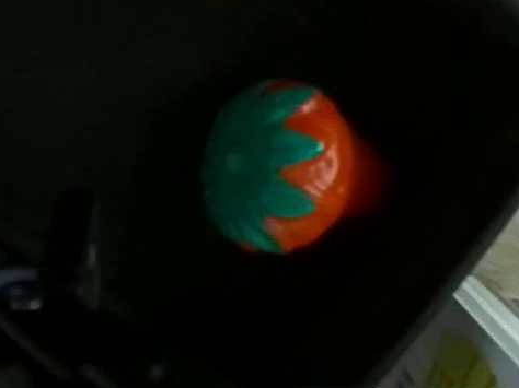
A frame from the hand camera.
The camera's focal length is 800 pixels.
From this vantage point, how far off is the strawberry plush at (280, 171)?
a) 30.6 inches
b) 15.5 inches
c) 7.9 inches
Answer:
c
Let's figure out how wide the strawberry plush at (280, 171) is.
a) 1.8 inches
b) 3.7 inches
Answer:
a
